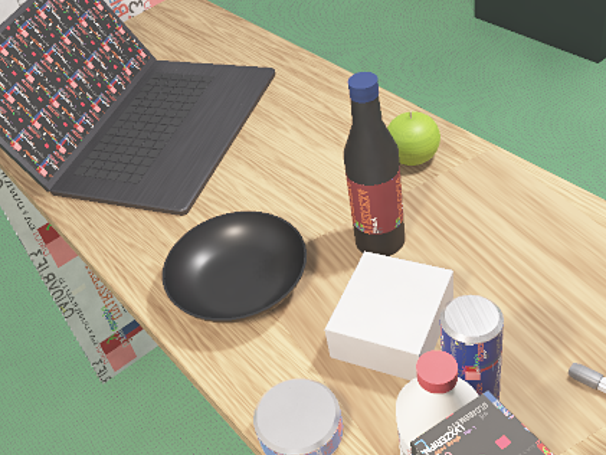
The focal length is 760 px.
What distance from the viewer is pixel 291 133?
43.78 inches

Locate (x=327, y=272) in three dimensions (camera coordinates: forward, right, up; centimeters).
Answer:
(90.8, 2.8, -5.4)

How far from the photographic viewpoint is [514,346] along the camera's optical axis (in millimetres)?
800

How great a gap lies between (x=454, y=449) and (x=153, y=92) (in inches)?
34.38

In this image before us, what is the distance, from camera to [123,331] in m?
1.841

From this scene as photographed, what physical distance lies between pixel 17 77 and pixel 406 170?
57.6 cm

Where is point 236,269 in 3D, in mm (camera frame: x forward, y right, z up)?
(927, -81, -52)

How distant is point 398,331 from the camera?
0.771 meters

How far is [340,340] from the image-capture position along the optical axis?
789 millimetres

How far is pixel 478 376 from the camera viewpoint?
68.6cm

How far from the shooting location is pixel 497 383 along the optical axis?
0.711m

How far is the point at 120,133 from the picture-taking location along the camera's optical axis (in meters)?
1.156

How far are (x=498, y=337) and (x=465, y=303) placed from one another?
0.133ft

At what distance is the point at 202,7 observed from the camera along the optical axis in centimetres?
143.0

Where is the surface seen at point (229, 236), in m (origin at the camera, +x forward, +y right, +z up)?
(0.952, -0.092, -0.012)
